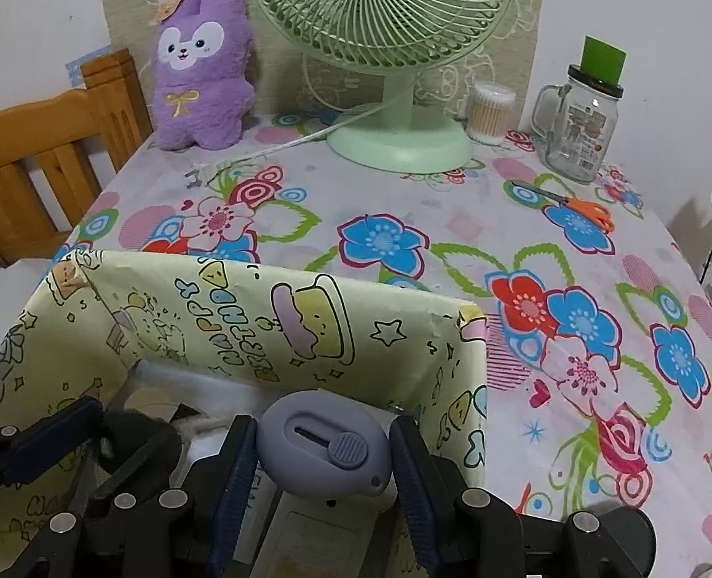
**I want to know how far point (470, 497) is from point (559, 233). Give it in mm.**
The distance from point (470, 497) to point (559, 233) is 325 mm.

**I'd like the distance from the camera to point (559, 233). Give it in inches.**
The estimated depth of point (559, 233) from the camera is 12.9 in.

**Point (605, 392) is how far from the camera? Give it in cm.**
Looking through the camera, point (605, 392) is about 21.4 cm away.

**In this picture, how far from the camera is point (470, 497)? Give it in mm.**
Along the camera's viewing axis, point (470, 497) is 73 mm out.

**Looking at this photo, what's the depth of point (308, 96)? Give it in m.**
The range from the camera to point (308, 96) is 0.480 m.

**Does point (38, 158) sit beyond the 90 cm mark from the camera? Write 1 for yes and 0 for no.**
0

